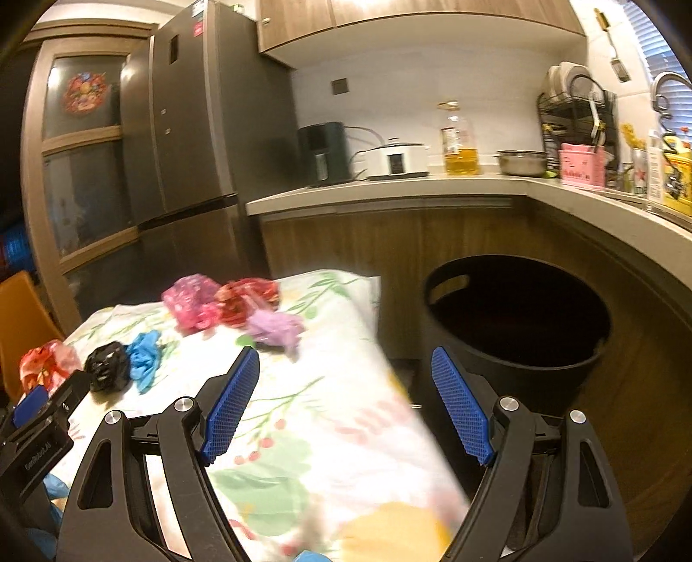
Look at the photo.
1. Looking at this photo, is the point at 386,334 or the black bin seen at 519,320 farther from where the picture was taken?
the point at 386,334
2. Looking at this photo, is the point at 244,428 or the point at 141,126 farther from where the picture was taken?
the point at 141,126
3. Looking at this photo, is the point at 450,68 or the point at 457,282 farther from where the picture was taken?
the point at 450,68
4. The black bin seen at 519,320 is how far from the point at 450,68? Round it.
52 inches
